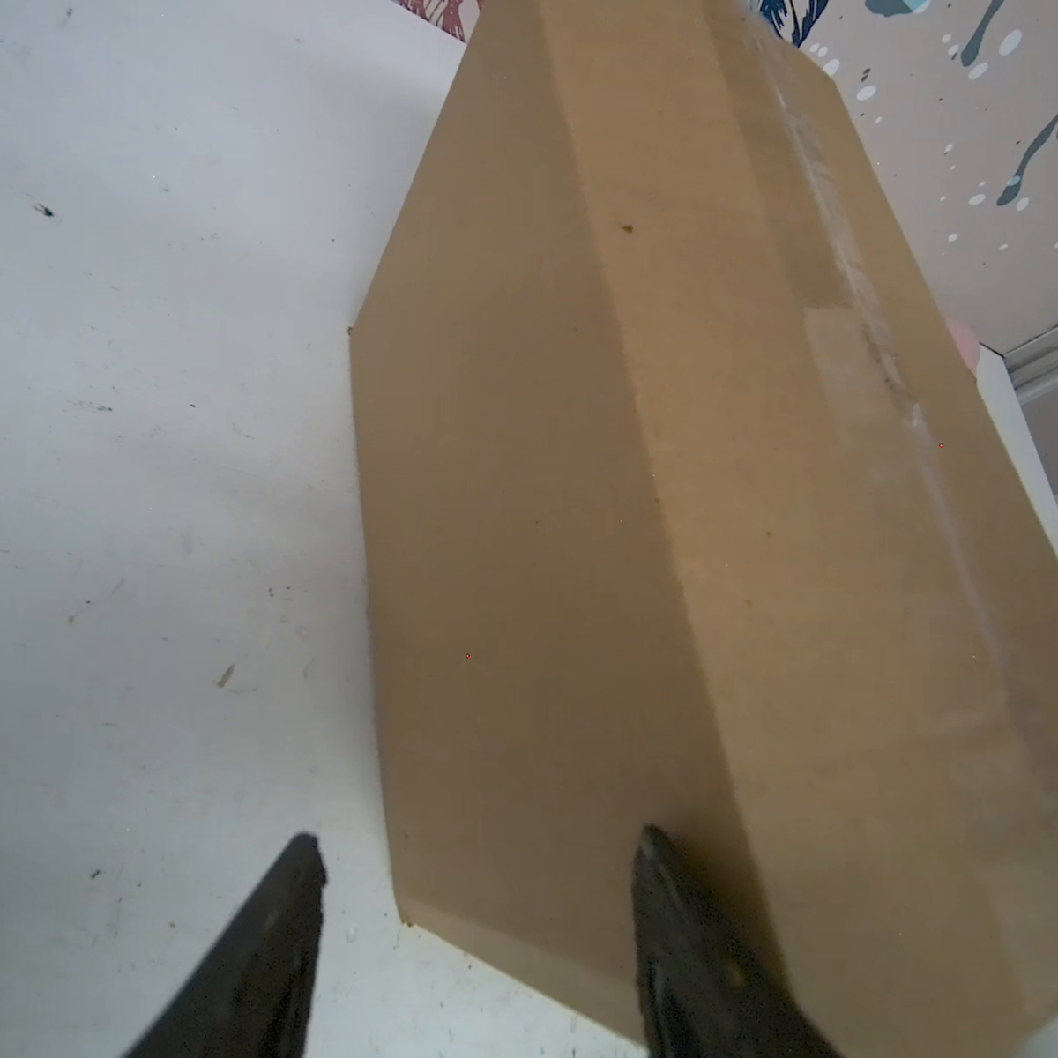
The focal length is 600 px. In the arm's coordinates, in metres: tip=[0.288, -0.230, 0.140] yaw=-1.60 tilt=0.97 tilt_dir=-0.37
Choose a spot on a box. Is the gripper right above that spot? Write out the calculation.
Box: pixel (685, 550)
Where the gripper would land: (298, 833)
Offset right in the image: about 0.025 m
Offset up in the image: about 0.043 m
Image right, in the arm's axes = (cos(yaw), sin(yaw)) = (cos(-1.60), sin(-1.60)) = (-0.029, -1.000)
Image up, in the arm's axes = (-sin(yaw), cos(yaw)) = (1.000, -0.029)
Move = offset right * image right + offset up * image up = 0.025 * (-0.029, -1.000) + 0.043 * (1.000, -0.029) = (0.042, -0.026) m
Target = tip + move = (0.288, -0.230) + (0.042, -0.026) = (0.330, -0.256) m
Length of the move = sqrt(0.042^2 + (-0.026)^2) = 0.049 m
Lined up (within 0.02 m)? 0.049 >= 0.02, so no
